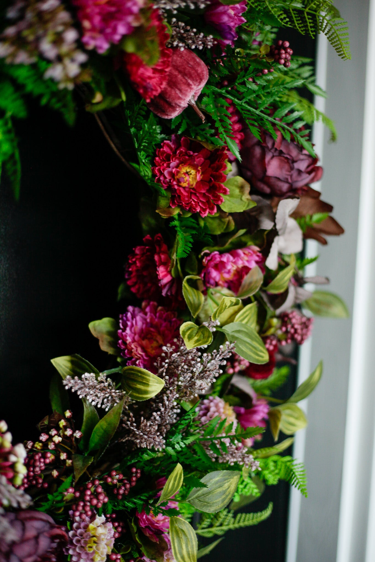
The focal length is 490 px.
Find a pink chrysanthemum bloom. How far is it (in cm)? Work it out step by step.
Location: (191, 174)
Opposite edges: (163, 142), (217, 204)
Size in pixels = √((217 − 163)² + (204 − 142)²) = 82 px
True size ≈ 6.9 cm
Distance from the camera = focal length × true size / size in pixels = 490 × 6.9 / 82 = 41.2 cm
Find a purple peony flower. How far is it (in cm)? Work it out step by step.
Location: (277, 165)
Opposite edges: (240, 150), (317, 180)
Size in pixels = √((317 − 240)² + (180 − 150)²) = 83 px
True size ≈ 7.8 cm
Distance from the camera = focal length × true size / size in pixels = 490 × 7.8 / 83 = 46.0 cm
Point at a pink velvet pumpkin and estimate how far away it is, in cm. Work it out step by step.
Location: (181, 85)
Opposite edges: (164, 118), (196, 54)
Size in pixels = √((196 − 164)² + (118 − 54)²) = 72 px
True size ≈ 5.4 cm
Distance from the camera = focal length × true size / size in pixels = 490 × 5.4 / 72 = 36.8 cm
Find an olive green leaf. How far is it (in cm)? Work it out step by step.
Location: (105, 429)
Opposite edges: (90, 452), (124, 398)
Size in pixels = √((124 − 90)² + (452 − 398)²) = 64 px
True size ≈ 5.1 cm
Distance from the camera = focal length × true size / size in pixels = 490 × 5.1 / 64 = 39.0 cm
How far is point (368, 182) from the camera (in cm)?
62.2
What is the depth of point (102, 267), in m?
0.468
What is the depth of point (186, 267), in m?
0.441
